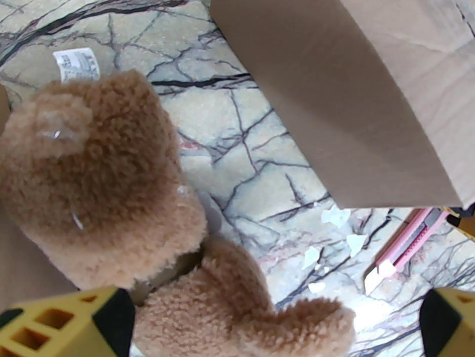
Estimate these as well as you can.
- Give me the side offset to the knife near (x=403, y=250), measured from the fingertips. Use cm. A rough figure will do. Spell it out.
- fourteen centimetres right
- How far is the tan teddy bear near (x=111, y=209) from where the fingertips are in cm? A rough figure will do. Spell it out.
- nine centimetres
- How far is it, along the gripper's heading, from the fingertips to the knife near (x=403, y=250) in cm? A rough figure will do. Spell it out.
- sixteen centimetres
